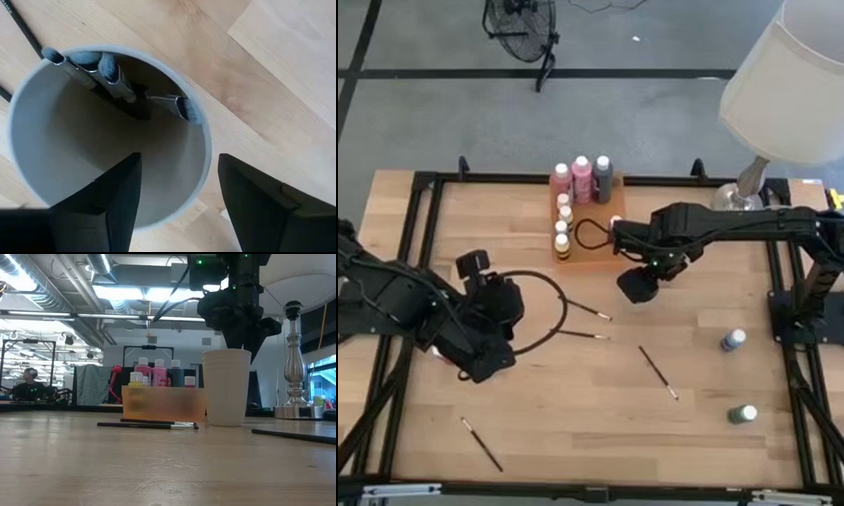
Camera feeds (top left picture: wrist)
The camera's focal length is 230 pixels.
As for the round grey cup at (43, 174) and pixel (275, 26), the farther away is pixel (275, 26).
The direct distance between pixel (76, 25) and the round grey cup at (43, 174) works out to 0.139 m.
Pixel (20, 105) sits 0.092 m from the camera.
For pixel (180, 109) versus pixel (254, 79), the deeper object is pixel (254, 79).
The scene depth at pixel (194, 22) is 0.188 m.
Of the two, pixel (76, 25) and pixel (105, 48), the farther is pixel (76, 25).
In the real scene, pixel (254, 79) and pixel (180, 109) are separated by 0.136 m, point to point.
